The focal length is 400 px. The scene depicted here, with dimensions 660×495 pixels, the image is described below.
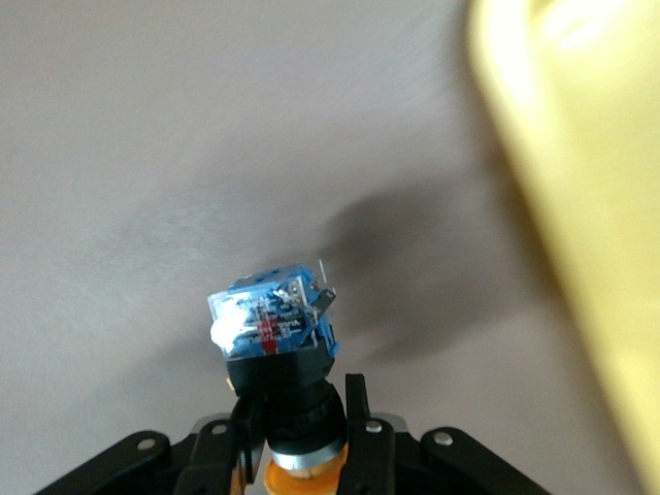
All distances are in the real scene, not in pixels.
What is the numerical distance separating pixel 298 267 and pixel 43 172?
0.483 feet

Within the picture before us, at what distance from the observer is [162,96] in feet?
0.567

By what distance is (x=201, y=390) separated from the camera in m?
0.219

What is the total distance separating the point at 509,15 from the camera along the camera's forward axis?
0.134 m

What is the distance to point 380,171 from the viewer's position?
0.167 meters

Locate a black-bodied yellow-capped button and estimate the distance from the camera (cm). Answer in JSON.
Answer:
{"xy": [272, 332], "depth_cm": 12.8}

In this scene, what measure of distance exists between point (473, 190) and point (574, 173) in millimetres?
37

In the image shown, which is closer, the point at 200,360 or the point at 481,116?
the point at 481,116

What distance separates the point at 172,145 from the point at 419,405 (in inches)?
6.73

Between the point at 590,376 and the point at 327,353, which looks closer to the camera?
the point at 327,353

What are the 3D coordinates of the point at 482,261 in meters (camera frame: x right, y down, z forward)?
(0.064, 0.005, 0.170)

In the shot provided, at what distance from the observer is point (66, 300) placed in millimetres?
216

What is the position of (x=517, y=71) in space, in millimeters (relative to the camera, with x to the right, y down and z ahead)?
(64, -62, 138)

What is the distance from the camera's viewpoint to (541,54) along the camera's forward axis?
0.142 m

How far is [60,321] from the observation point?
0.221 meters

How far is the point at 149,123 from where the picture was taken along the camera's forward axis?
178 mm

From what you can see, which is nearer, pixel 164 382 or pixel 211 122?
pixel 211 122

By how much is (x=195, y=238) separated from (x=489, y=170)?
0.135 m
